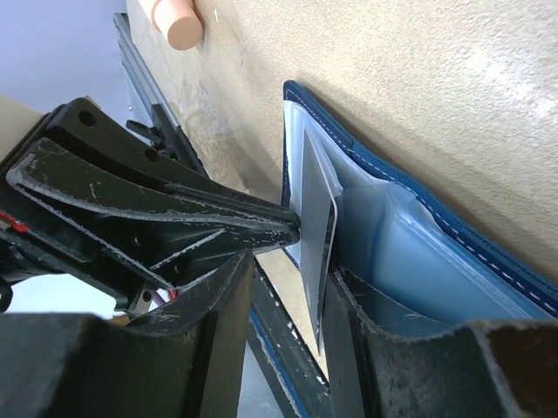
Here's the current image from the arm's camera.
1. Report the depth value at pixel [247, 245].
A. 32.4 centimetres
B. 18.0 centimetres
B.
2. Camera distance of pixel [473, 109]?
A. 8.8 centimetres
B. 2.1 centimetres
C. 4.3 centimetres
A.
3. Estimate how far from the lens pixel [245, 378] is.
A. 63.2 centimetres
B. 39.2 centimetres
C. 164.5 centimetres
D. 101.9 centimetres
B.
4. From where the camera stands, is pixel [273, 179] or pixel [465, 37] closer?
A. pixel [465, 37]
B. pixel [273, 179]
A.
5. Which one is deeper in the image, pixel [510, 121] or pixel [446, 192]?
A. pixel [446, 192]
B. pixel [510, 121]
A.
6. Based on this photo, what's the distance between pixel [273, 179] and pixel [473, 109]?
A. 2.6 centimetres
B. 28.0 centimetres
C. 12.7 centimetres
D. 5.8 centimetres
C.
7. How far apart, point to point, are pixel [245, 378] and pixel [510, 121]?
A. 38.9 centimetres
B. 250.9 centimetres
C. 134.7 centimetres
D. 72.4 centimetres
A.
